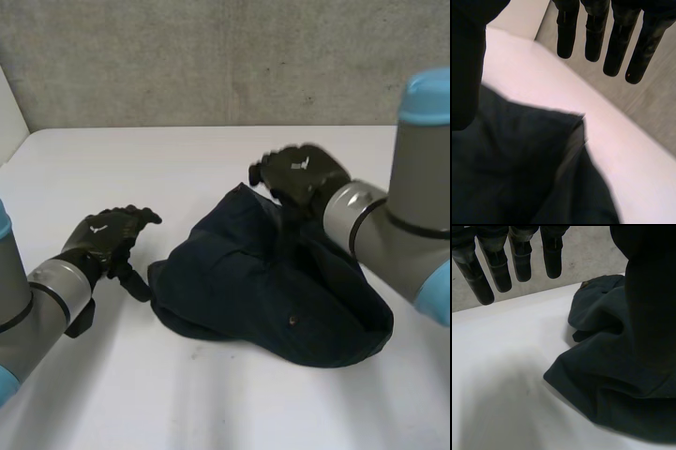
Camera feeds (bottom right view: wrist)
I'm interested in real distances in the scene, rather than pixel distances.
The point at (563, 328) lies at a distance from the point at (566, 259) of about 46.5 cm.
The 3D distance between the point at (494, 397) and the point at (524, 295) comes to 52.8 cm.
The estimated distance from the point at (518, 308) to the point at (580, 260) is 37.1 cm.
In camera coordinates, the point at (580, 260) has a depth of 74.3 cm.
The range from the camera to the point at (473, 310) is 58.7 cm.
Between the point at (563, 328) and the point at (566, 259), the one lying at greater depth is the point at (566, 259).
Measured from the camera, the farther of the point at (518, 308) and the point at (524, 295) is the point at (524, 295).
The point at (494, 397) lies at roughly 20.1 cm from the camera.
